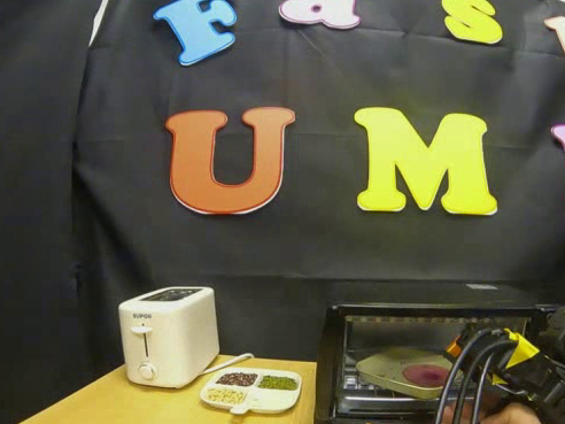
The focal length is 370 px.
[request] Tell me the distance from the camera to the spot at <399, 207>. Report lengths in millimetres. Roughly is fine.
[reply] 803 millimetres
[request] Depth of the spot at <269, 243> from the viewer in millimetres? Roughly is fine.
[reply] 807 millimetres
[request] Let me know the depth of the spot at <33, 135>. Report lengths in millimetres. Roughly is fine.
[reply] 670 millimetres
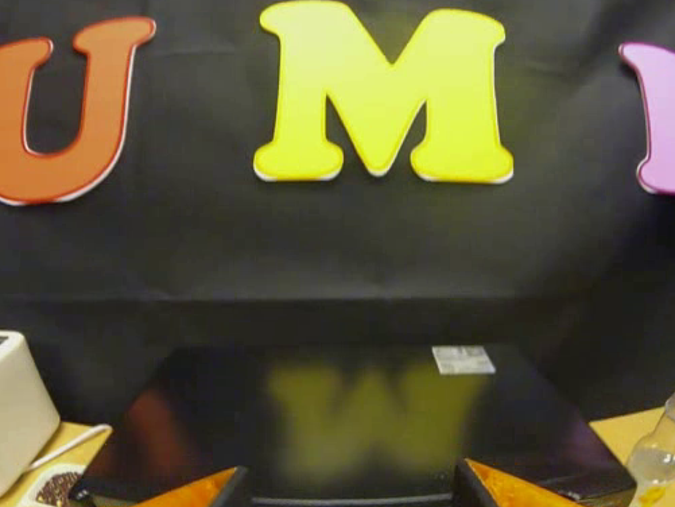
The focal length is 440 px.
[request] Tell me the distance from the camera to the spot at <481, 332>. Report lengths in millimetres. Roughly is fine.
[reply] 560 millimetres
[request] Depth of the spot at <372, 246> from the viewer in millimetres? Roughly is fine.
[reply] 538 millimetres
[request] Let me know the depth of the spot at <633, 394>. Report lengths in millimetres. Roughly is fine.
[reply] 603 millimetres
